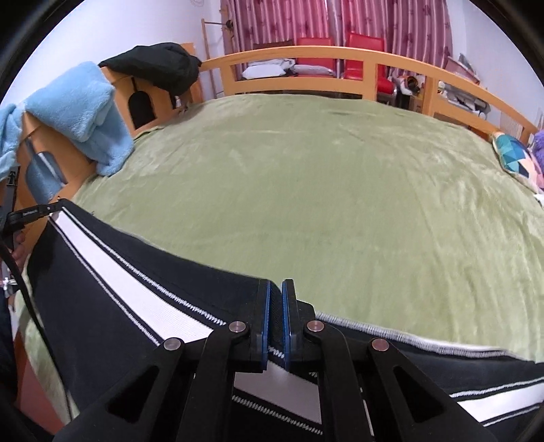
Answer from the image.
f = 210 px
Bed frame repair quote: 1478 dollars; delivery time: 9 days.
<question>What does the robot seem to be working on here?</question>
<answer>Spreading or folding a dark garment</answer>
<question>Which sits closer to the camera, the wooden bed rail @ (x=299, y=56) or the surface at (x=165, y=189), in this frame?</question>
<answer>the surface at (x=165, y=189)</answer>
<question>The surface at (x=423, y=181) — depth?</question>
<answer>33.6 cm</answer>
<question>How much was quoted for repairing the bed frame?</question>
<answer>The repair was quoted at 1478 dollars.</answer>
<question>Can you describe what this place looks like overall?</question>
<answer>A bed with a wooden frame fills most of the view, covered by a pale green sheet. A dark garment or cloth with a white stripe lies across the near side, and light blue fabric hangs over the frame on the left. Patterned curtains and some red items are visible in the background.</answer>
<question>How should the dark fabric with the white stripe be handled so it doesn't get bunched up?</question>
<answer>Hold it by its edge and pull it gently so the cloth stays smooth and spread out.</answer>
